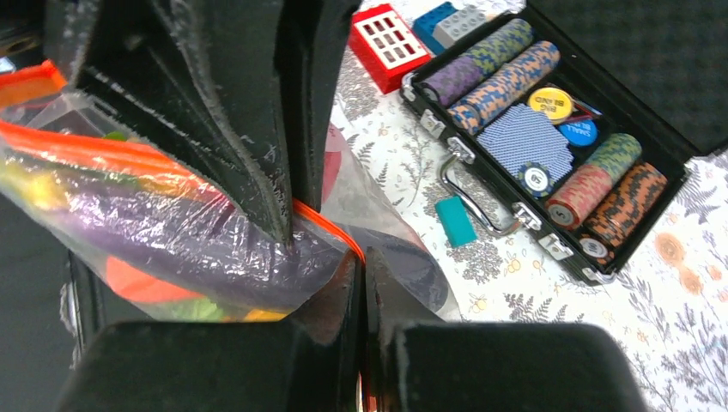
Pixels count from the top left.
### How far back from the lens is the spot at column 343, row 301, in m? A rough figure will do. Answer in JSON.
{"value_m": 0.09}

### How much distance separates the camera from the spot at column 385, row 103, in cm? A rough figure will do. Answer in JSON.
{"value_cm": 44}

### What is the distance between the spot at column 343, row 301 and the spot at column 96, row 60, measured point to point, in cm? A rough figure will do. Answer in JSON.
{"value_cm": 8}

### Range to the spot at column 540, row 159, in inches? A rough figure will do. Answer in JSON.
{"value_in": 16}

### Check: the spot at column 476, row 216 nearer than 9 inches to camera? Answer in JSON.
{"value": false}

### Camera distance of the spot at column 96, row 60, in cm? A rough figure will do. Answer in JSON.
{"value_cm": 9}

